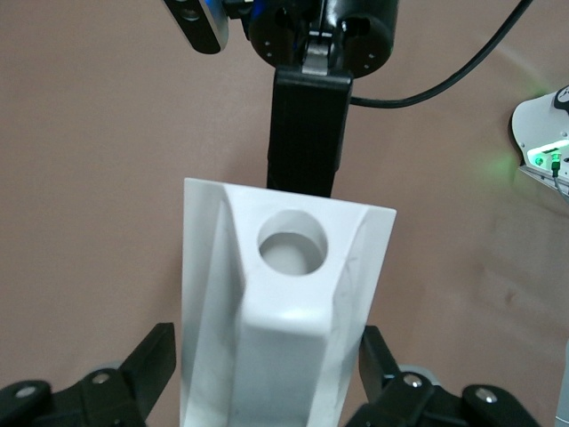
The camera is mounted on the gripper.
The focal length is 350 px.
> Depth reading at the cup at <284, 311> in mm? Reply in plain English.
The cup at <284, 311> sits about 101 millimeters away.
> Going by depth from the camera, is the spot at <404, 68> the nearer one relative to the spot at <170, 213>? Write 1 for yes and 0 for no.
0
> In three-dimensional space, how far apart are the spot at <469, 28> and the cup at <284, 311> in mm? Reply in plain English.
Close to 910 millimeters.
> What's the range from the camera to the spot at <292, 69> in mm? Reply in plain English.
154 millimeters, roughly.
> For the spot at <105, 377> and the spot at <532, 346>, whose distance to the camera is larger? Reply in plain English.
The spot at <532, 346> is the more distant one.
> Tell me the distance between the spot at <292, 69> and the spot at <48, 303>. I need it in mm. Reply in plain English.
Close to 497 millimeters.
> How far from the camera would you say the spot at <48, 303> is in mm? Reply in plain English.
Depth: 472 millimeters.
